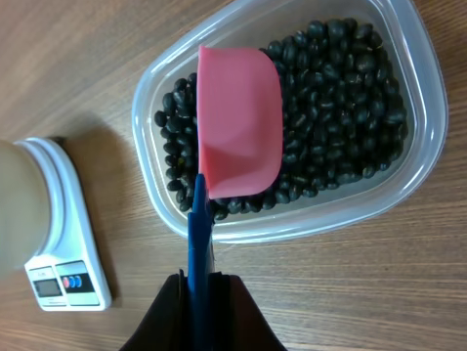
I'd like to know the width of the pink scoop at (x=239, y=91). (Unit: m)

0.036 m

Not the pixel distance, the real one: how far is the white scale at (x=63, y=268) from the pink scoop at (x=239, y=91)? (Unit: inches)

13.4 in

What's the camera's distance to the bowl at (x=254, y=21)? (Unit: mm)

163 mm

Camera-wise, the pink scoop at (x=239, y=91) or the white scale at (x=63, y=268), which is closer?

the pink scoop

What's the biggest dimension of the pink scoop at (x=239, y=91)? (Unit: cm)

6.3 cm

